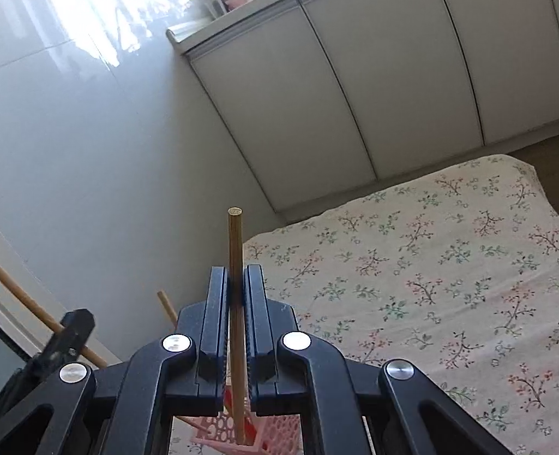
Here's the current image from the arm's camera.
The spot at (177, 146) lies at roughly 822 millimeters from the camera.
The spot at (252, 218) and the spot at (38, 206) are 720 millimeters apart.
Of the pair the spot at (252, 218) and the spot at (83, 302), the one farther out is the spot at (252, 218).
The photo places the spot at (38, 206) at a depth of 442 millimeters.
